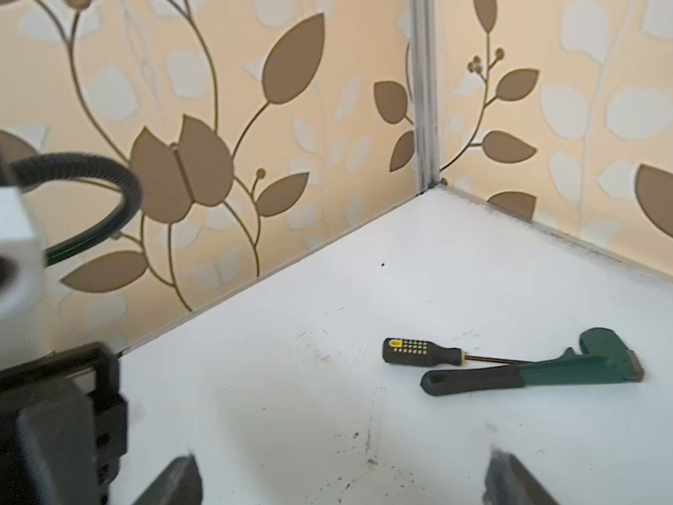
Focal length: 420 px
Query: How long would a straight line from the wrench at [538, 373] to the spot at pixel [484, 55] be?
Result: 48.4 cm
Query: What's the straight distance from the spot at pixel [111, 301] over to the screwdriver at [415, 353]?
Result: 45.8 cm
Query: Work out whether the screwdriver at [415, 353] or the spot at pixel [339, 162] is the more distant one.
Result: the spot at pixel [339, 162]
